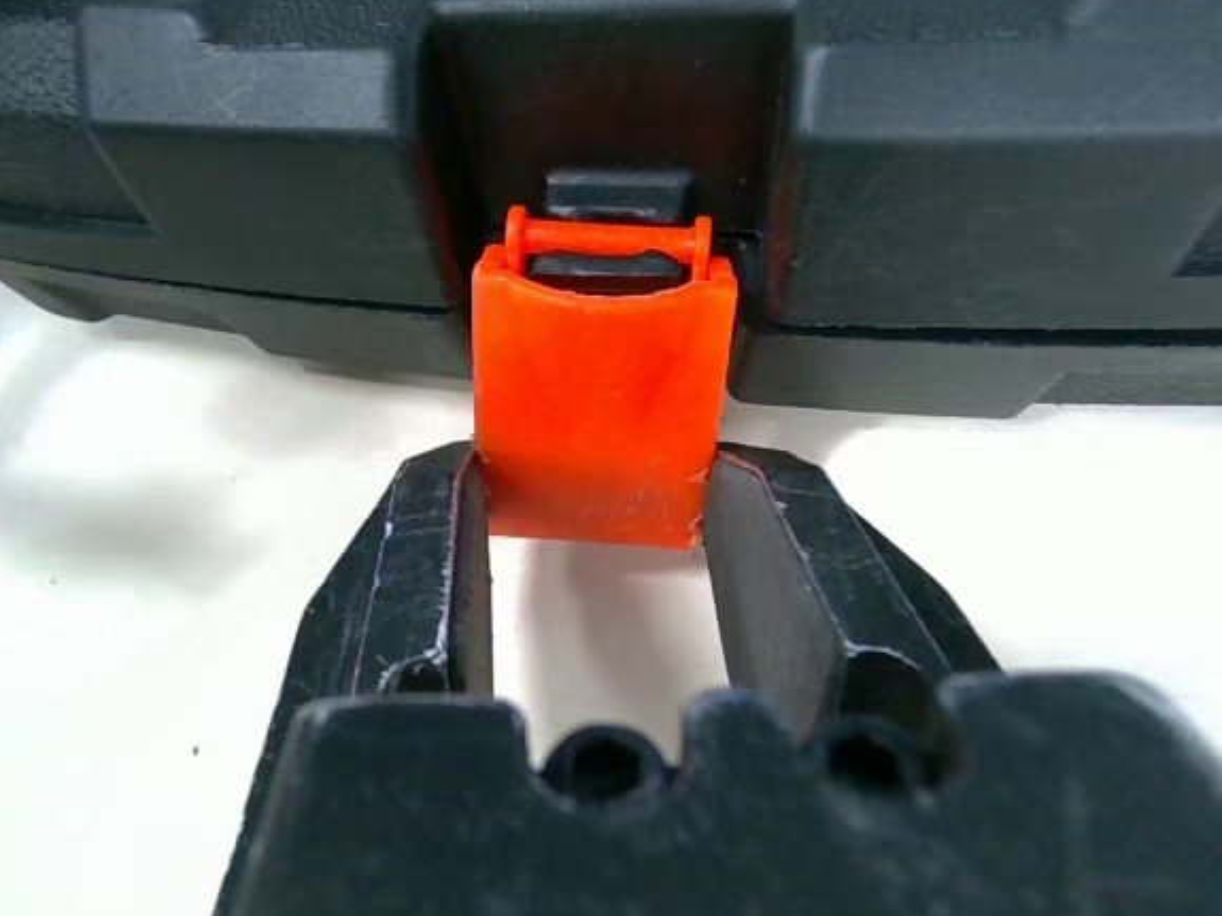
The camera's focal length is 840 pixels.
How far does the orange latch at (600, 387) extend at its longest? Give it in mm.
Around 40 mm, longest side.
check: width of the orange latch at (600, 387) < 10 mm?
no
